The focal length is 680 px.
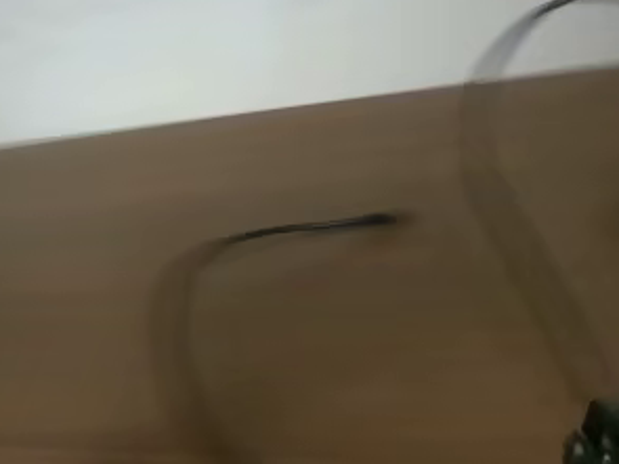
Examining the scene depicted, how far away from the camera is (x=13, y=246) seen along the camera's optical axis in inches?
19.94

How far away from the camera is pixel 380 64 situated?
60.5cm

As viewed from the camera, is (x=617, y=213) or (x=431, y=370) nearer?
(x=431, y=370)

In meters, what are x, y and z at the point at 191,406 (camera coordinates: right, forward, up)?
(-0.059, 0.343, -0.086)

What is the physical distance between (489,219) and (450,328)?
101mm

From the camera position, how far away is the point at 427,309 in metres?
0.375

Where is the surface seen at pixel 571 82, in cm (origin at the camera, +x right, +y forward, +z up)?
(21.6, 57.3, 12.4)

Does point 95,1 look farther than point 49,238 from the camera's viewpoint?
Yes

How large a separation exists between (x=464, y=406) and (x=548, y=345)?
55 mm

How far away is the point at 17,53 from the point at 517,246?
489 mm

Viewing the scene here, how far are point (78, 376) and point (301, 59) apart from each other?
0.354m

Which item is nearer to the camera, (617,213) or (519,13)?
(617,213)

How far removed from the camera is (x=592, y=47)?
584 mm

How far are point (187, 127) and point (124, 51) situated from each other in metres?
0.092

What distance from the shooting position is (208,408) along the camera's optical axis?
1.115ft

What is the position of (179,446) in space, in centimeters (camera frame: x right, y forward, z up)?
(-6.2, 32.4, -10.0)

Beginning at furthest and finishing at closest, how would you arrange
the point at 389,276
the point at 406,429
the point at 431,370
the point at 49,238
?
1. the point at 49,238
2. the point at 389,276
3. the point at 431,370
4. the point at 406,429

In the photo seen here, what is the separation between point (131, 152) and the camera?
0.610 metres

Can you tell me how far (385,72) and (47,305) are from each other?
352mm

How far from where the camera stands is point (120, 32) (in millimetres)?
606

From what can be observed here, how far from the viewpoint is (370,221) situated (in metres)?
0.453

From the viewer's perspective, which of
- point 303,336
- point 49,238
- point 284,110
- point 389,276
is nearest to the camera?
point 303,336

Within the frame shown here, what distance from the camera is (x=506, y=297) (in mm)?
373
